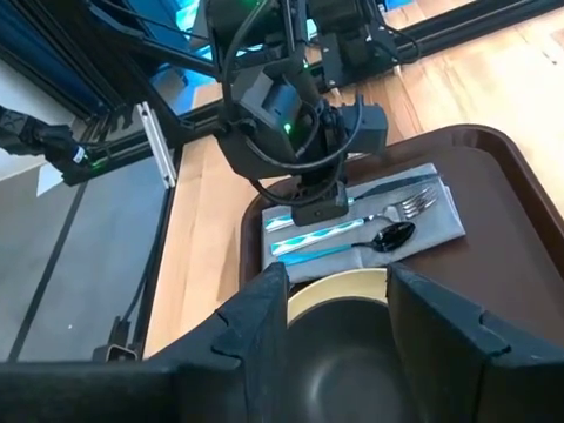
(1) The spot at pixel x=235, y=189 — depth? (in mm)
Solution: The depth is 617mm.
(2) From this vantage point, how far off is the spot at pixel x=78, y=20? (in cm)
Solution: Depth: 56.7cm.
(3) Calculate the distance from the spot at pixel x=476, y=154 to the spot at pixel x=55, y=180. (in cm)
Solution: Straight line: 308.1cm.
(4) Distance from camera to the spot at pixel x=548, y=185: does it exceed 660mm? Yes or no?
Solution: No.
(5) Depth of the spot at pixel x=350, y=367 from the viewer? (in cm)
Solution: 35.2cm or so.
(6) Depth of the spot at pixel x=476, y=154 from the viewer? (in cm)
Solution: 46.5cm, roughly.
